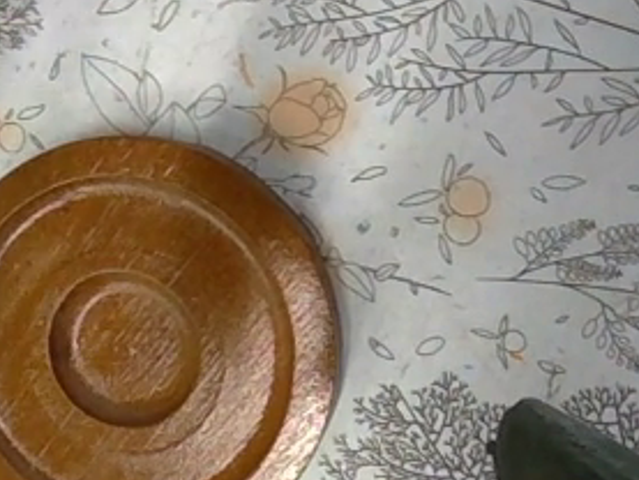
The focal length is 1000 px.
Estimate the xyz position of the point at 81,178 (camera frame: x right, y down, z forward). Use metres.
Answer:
(-0.060, -0.015, 0.248)

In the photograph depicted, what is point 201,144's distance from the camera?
25.4cm

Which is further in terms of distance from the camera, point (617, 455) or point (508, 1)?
point (508, 1)

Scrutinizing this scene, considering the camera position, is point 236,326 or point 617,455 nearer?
point 617,455

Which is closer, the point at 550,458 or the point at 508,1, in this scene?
the point at 550,458

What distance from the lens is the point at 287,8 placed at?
249 millimetres

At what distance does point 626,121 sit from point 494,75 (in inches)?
1.25

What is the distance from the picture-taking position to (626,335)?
0.802ft

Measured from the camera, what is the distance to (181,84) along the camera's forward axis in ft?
0.833

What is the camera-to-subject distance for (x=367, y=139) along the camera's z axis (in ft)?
0.816

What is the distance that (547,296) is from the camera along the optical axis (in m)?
0.246

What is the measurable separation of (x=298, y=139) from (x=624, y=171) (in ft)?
0.253

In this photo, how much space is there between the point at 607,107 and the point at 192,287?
0.351 ft

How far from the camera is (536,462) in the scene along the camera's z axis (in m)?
0.132

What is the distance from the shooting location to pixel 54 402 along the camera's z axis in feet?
0.843

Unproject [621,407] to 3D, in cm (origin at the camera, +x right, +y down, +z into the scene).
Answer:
(7.2, 4.1, 24.6)

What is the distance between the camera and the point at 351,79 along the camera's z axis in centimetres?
24.8

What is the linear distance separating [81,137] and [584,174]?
12.6 centimetres

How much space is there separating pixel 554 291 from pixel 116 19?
128 mm

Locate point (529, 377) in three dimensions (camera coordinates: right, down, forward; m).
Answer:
(0.051, 0.034, 0.248)

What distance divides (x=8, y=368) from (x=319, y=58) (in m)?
0.114
